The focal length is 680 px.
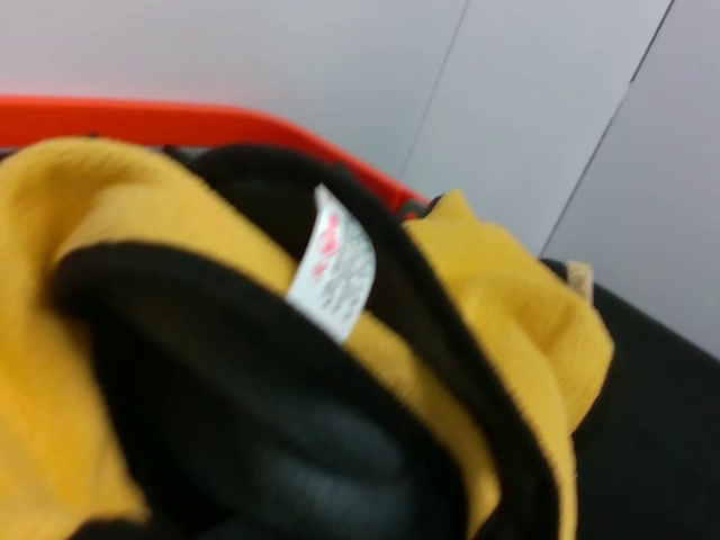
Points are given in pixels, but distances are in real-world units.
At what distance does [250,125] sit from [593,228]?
575mm

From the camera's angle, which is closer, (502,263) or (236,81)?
(502,263)

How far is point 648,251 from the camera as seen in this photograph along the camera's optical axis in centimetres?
83.1

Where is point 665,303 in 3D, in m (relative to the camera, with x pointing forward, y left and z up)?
(0.836, -0.378, -0.037)

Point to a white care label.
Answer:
[334,262]

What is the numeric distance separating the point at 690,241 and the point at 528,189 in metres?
0.205

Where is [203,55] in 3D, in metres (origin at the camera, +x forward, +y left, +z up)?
(0.376, 0.081, 0.118)

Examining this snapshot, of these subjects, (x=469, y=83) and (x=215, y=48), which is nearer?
(x=215, y=48)

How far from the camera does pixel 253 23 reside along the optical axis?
0.388m

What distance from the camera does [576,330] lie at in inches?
11.44

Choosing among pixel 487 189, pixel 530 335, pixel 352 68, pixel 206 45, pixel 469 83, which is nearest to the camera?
pixel 530 335

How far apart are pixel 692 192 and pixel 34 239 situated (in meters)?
0.791

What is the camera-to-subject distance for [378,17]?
1.496ft

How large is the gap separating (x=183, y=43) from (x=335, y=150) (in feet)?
0.348

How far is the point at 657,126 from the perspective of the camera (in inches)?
31.18

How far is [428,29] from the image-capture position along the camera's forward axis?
0.500 metres

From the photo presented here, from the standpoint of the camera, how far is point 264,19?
39.2cm

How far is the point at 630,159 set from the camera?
81.5 cm
